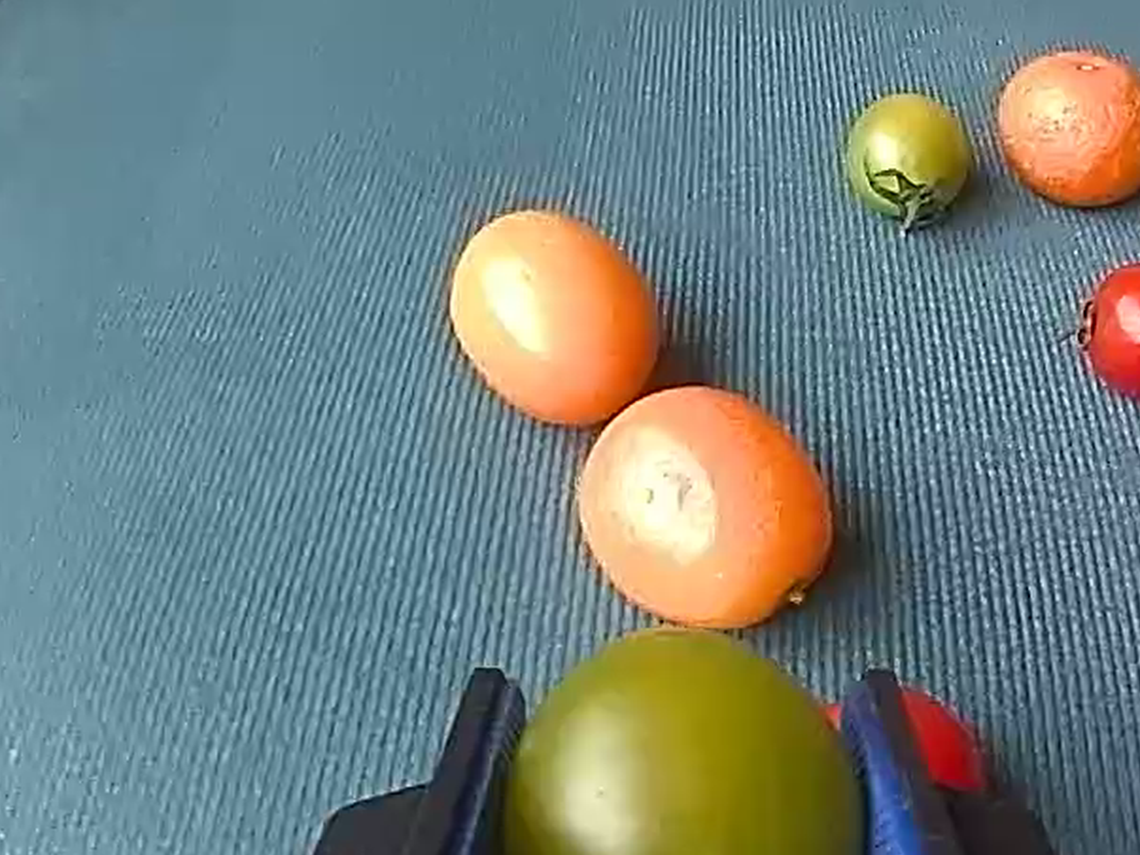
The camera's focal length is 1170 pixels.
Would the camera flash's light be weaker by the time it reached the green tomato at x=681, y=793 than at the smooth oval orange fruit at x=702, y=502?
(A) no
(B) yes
A
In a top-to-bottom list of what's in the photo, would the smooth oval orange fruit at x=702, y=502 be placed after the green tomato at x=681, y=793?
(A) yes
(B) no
B
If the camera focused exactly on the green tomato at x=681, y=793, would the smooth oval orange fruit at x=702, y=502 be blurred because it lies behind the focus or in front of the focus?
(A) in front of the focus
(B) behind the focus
B
